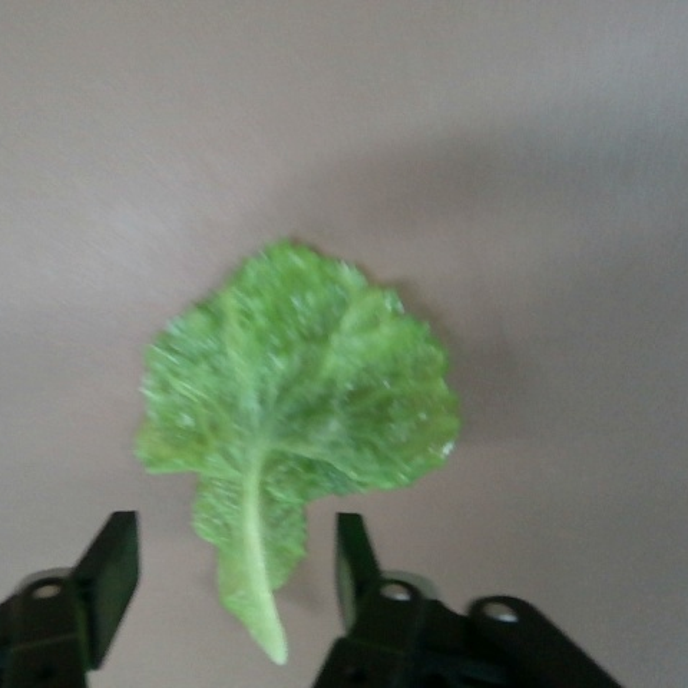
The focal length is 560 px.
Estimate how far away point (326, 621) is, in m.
0.263
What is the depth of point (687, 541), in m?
0.235
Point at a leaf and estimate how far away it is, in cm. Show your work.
Position in the image: (294, 400)
Endpoints: (156, 335), (353, 491)
Size in the image = √((353 - 156)² + (491 - 335)²) = 251 px
True size ≈ 10.5 cm
Depth = focal length · true size / size in the image = 560 · 10.5 / 251 = 23.4 cm
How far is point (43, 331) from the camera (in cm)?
24.1
